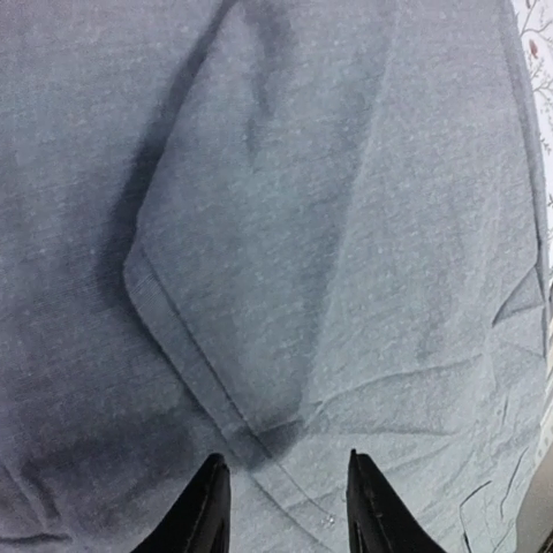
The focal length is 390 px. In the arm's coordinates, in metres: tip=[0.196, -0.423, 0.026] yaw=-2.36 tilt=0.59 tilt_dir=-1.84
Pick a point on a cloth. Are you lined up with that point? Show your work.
Cloth: at (331, 290)
Going straight down, the gripper lands at: (258, 437)
Gap right in the image: about 0.025 m
Gap up in the image: about 0.043 m
Image right, in the arm's axes = (cos(yaw), sin(yaw)) = (cos(-2.36), sin(-2.36)) = (-0.710, -0.704)
Image up, in the arm's axes = (-sin(yaw), cos(yaw)) = (0.704, -0.710)
Move = gap right * image right + gap up * image up = 0.025 * (-0.710, -0.704) + 0.043 * (0.704, -0.710) = (0.013, -0.048) m
Goal = tip + move = (0.196, -0.423) + (0.013, -0.048) = (0.209, -0.471) m
Distance to move = sqrt(0.013^2 + (-0.048)^2) = 0.050 m
Lined up (within 0.02 m)? 0.050 >= 0.02, so no
